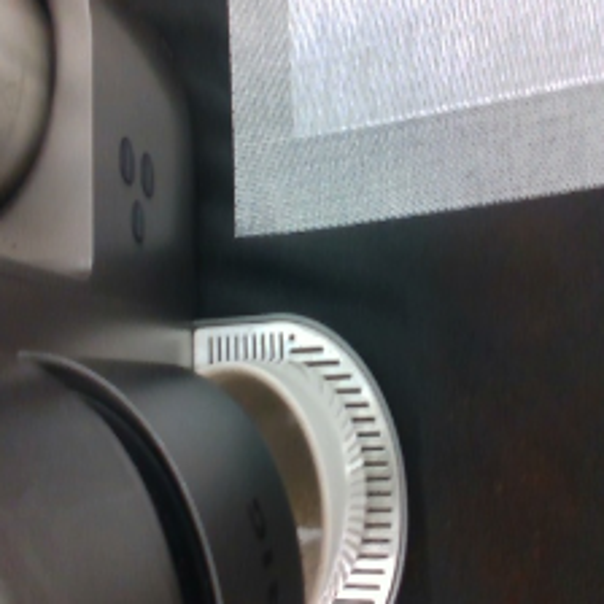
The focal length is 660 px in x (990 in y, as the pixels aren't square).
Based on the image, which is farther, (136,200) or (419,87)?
(419,87)

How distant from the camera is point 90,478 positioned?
12.6 cm

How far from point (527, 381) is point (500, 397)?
16 millimetres

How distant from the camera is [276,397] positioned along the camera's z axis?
0.321 meters

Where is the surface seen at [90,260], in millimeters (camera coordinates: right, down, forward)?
(-101, -13, 303)

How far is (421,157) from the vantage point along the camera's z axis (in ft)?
1.342

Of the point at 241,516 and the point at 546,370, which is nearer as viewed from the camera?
the point at 241,516

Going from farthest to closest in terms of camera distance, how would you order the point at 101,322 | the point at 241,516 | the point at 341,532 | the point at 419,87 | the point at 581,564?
the point at 419,87 → the point at 581,564 → the point at 341,532 → the point at 101,322 → the point at 241,516

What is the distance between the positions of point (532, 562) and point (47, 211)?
0.940ft

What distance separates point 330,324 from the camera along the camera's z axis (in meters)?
0.413

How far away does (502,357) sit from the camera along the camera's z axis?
38.9 cm

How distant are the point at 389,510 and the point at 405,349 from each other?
0.218 ft

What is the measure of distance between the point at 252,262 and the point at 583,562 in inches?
8.95

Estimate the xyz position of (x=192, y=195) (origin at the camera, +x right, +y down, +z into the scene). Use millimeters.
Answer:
(-77, -46, 428)

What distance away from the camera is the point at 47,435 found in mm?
124

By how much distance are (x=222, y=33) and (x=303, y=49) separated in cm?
5.7

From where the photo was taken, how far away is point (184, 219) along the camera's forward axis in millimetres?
413

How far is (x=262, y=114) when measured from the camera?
434 millimetres

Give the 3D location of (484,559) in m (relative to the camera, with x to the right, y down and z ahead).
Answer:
(0.099, 0.099, 0.385)

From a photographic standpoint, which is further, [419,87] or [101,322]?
[419,87]

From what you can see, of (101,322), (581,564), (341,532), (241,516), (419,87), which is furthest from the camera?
(419,87)

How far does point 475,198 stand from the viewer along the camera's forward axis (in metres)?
0.400

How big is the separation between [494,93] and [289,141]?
128 millimetres
